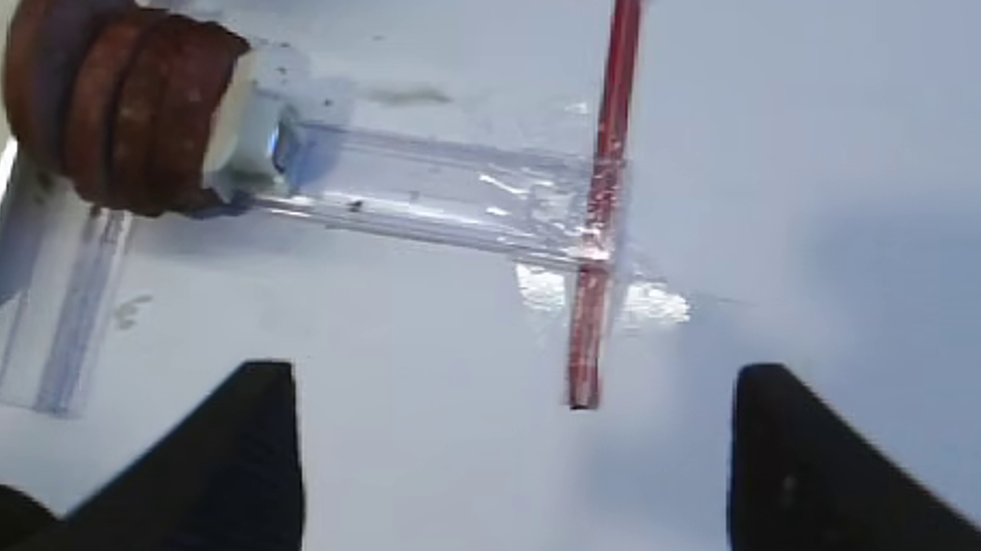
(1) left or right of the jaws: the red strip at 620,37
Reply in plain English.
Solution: Should be right.
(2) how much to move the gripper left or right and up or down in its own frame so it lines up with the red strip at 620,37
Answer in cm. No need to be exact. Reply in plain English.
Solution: It's 4 centimetres right and 3 centimetres down.
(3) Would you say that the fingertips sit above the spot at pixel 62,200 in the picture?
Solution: No.
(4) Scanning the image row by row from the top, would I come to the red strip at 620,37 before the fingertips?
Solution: Yes.
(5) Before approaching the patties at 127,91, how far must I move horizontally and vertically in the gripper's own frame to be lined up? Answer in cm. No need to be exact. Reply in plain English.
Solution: Shift 11 centimetres left and 2 centimetres down.
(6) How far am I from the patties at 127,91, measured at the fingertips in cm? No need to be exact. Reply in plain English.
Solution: It's 23 centimetres.
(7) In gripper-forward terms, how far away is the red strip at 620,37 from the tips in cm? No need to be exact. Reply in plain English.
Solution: Looks like 27 centimetres.
